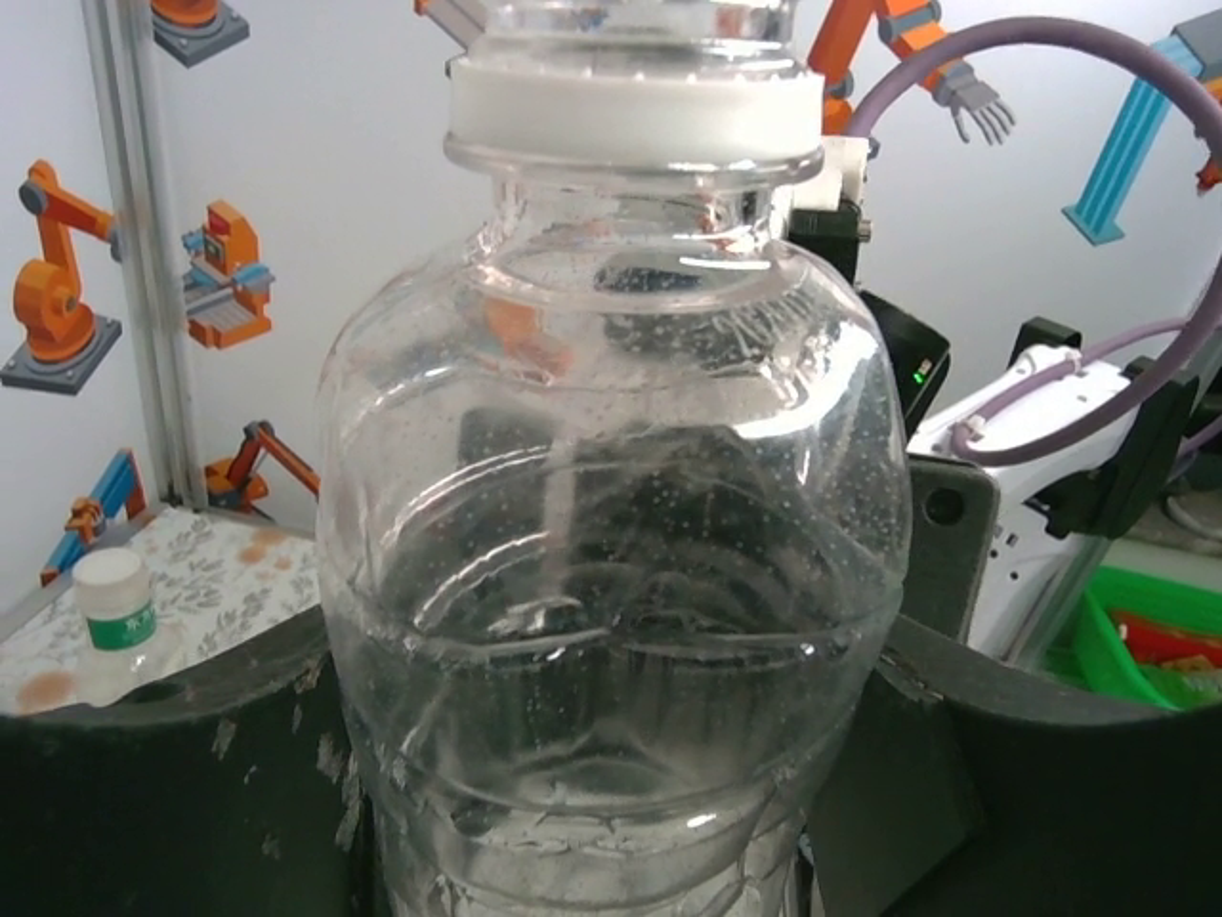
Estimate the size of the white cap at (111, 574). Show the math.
Real span ≈ 4.5 cm
Opposite edges: (111, 549), (111, 618)
Span in the image = 618 − 549 = 69 px
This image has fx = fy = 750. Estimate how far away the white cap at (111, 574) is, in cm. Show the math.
Depth = focal length × real span ÷ span in the image = 750 × 4.5 ÷ 69 = 48.9 cm
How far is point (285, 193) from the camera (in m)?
0.744
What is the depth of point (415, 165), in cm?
71.4
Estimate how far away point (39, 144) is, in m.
0.650
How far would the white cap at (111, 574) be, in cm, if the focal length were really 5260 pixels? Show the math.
Depth = focal length × real span ÷ span in the image = 5260 × 4.5 ÷ 69 = 343.0 cm
